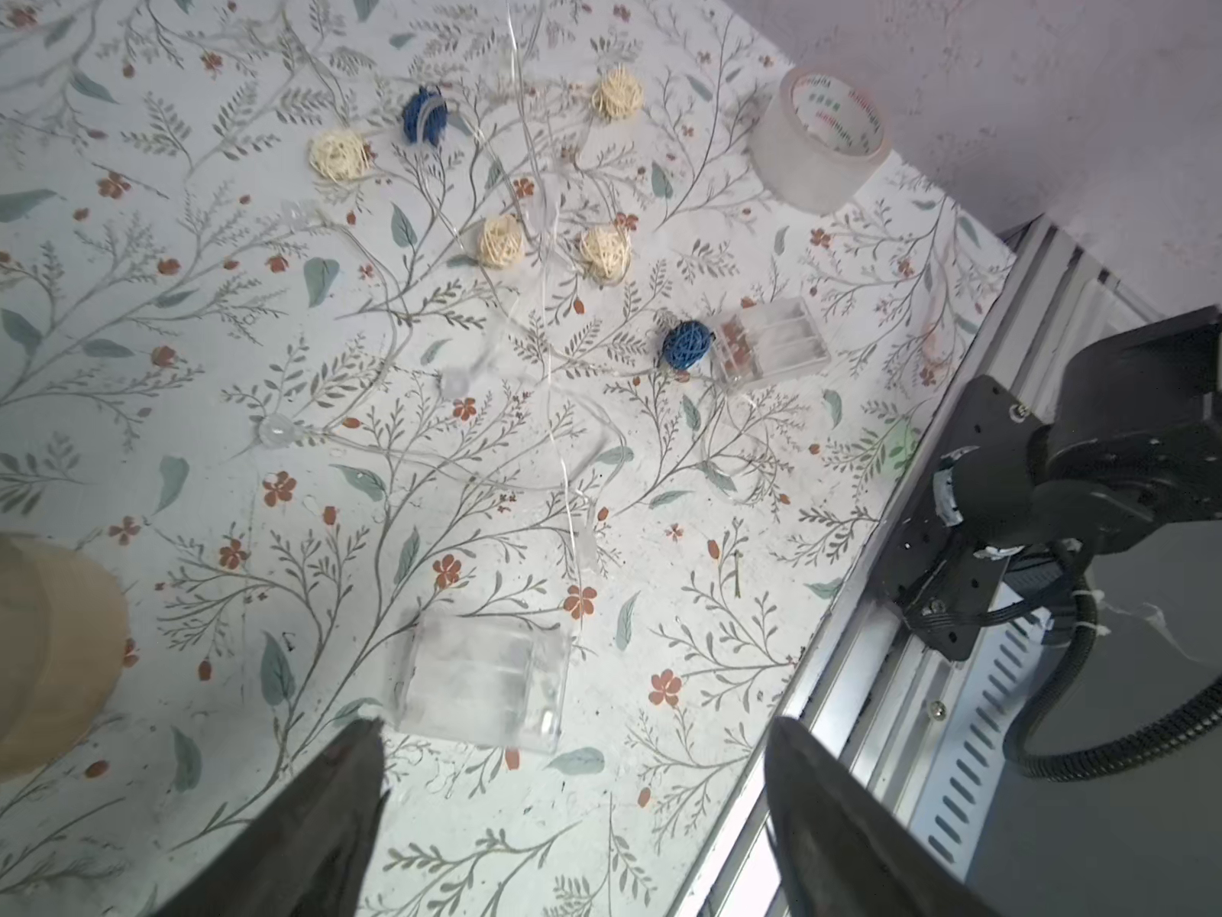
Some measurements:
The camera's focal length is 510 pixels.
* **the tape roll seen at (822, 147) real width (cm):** 8.9
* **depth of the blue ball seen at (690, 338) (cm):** 32.0
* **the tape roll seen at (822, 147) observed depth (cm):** 36.9
